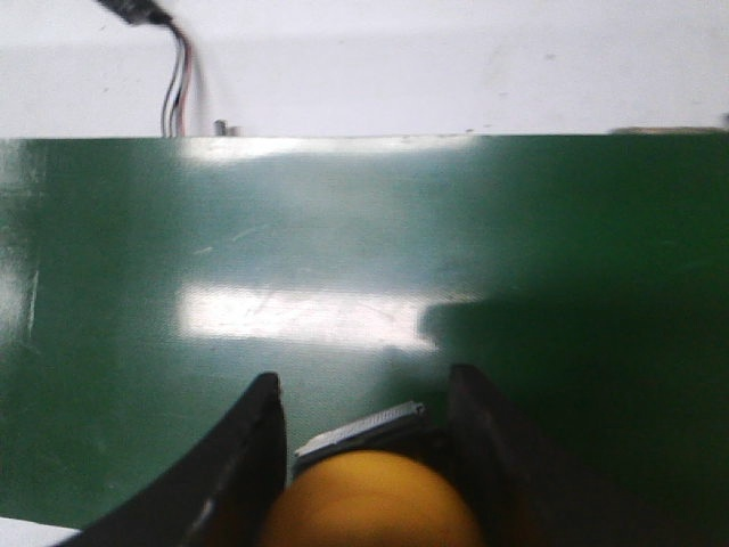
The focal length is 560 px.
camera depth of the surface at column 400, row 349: 191 millimeters
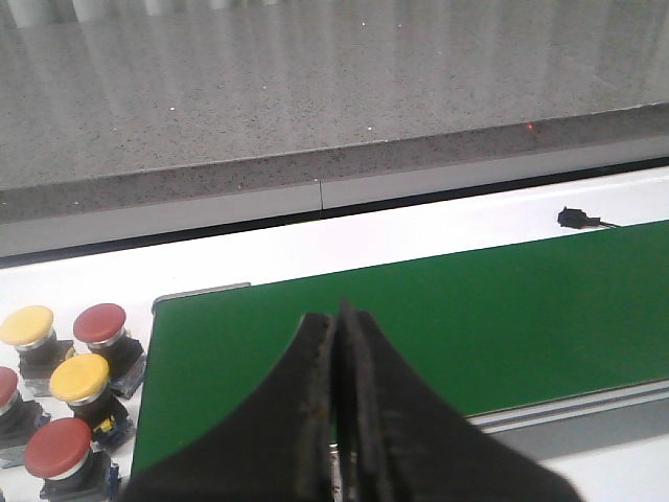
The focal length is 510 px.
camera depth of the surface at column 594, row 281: 401 millimeters
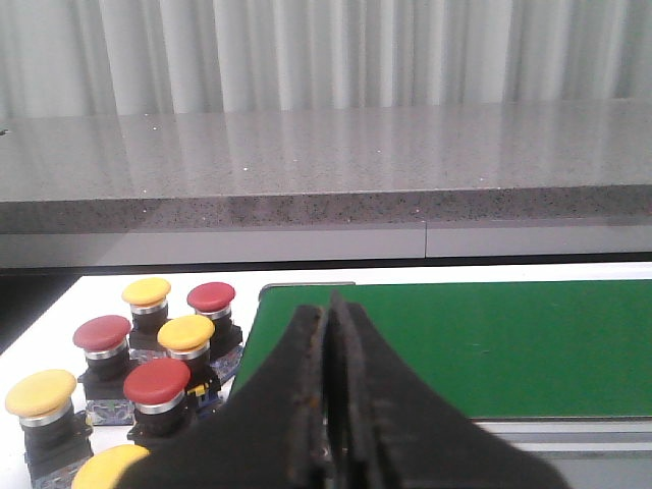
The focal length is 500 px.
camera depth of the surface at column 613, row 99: 1013 millimeters
